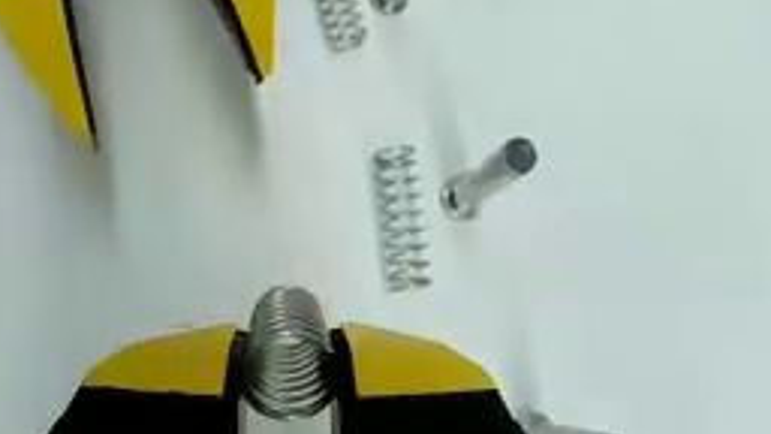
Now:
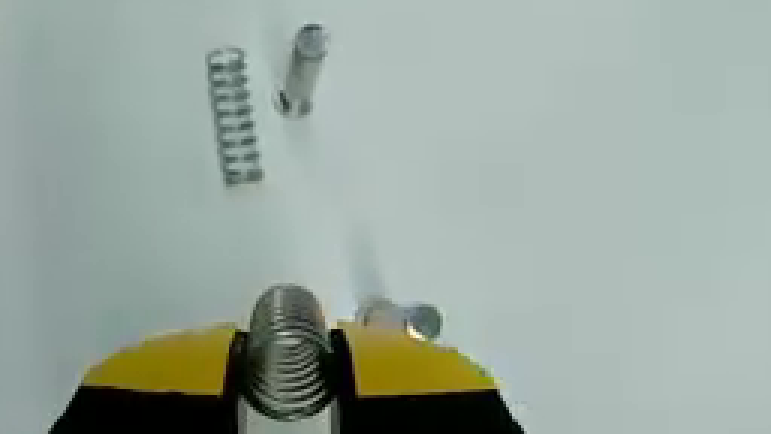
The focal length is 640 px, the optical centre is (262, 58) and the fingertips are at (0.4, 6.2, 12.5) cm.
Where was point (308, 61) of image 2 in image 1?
[506, 175]
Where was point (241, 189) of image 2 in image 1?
[404, 295]
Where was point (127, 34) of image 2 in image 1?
[281, 115]
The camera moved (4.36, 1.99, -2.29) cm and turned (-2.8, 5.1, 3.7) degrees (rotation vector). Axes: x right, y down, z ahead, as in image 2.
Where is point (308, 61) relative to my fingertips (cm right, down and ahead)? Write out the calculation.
In image 1: (506, 175)
Lens distortion: too large to triangulate
Estimated depth ~ 20.6 cm
Right of the camera = (x - centre x) * depth / focal length = (308 - 262) * 20.6 / 640 = 1.5 cm
Down from the camera = (y - centre y) * depth / focal length = (61 - 58) * 20.6 / 640 = 0.1 cm
Offset = (right, down, depth) - fingertips = (1.5, 0.1, 20.6) - (0.4, 6.2, 12.5) = (1.1, -6.1, 8.1) cm
Between the fingers? no
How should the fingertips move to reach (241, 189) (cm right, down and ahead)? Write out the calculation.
In image 1: (404, 295)
Lens distortion: too large to triangulate
Estimated depth ~ 24.2 cm
Right of the camera = (x - centre x) * depth / focal length = (241 - 262) * 24.2 / 640 = -0.8 cm
Down from the camera = (y - centre y) * depth / focal length = (189 - 58) * 24.2 / 640 = 5.0 cm
Offset = (right, down, depth) - fingertips = (-0.8, 5.0, 24.2) - (0.4, 6.2, 12.5) = (-1.2, -1.2, 11.7) cm
Between the fingers? no
